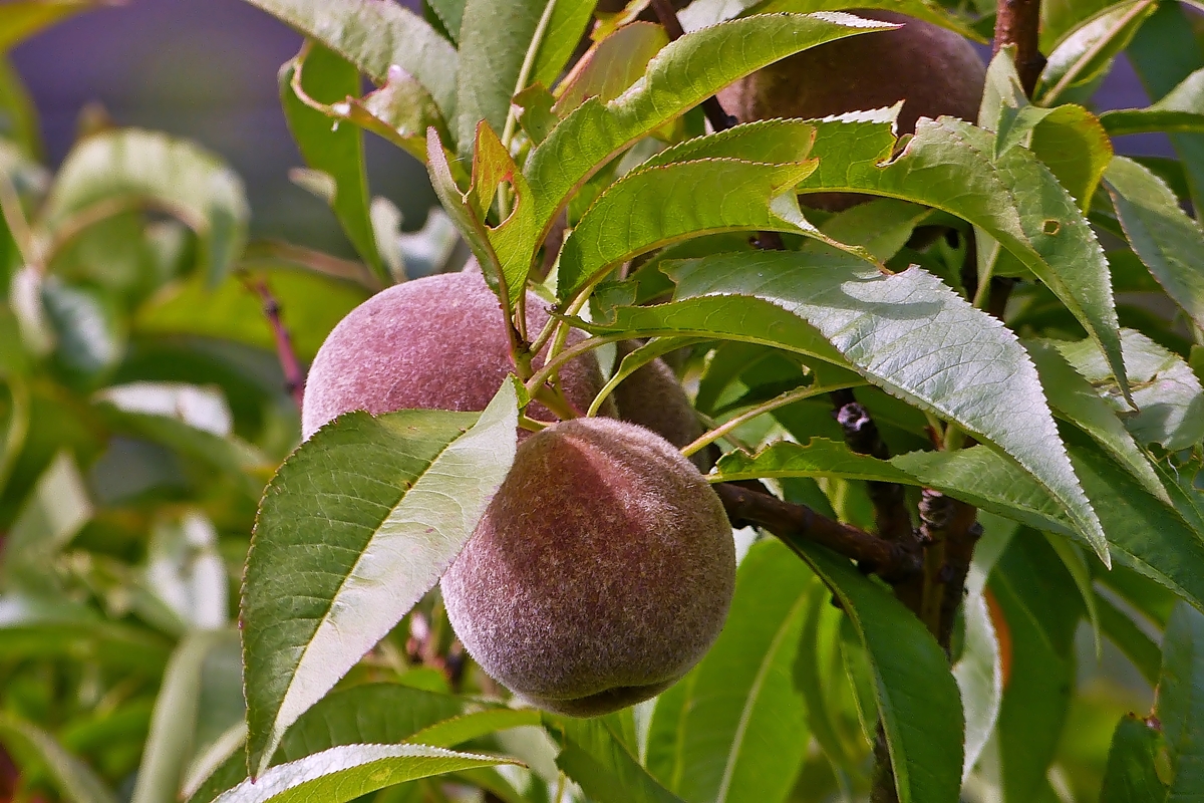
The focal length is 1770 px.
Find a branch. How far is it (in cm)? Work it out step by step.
Position in the image: (815, 531)
Edge pixels: (714, 488), (919, 569)
Size in the image = √((919 − 714)² + (569 − 488)²) = 220 px
Actual size ≈ 4.7 cm
Distance = focal length × actual size / size in the image = 1770 × 4.7 / 220 = 37.8 cm
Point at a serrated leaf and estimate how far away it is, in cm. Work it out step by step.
Position in the image: (913, 353)
Edge pixels: (685, 263), (1104, 541)
Size in the image = √((1104 − 685)² + (541 − 263)²) = 503 px
Actual size ≈ 8.9 cm
Distance = focal length × actual size / size in the image = 1770 × 8.9 / 503 = 31.3 cm
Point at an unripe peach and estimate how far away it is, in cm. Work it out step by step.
Position in the image: (428, 353)
Edge pixels: (313, 362), (592, 355)
Size in the image = √((592 − 313)² + (362 − 355)²) = 279 px
Actual size ≈ 5.7 cm
Distance = focal length × actual size / size in the image = 1770 × 5.7 / 279 = 36.2 cm
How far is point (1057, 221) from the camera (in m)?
0.34
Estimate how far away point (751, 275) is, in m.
0.33
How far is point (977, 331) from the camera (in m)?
0.31
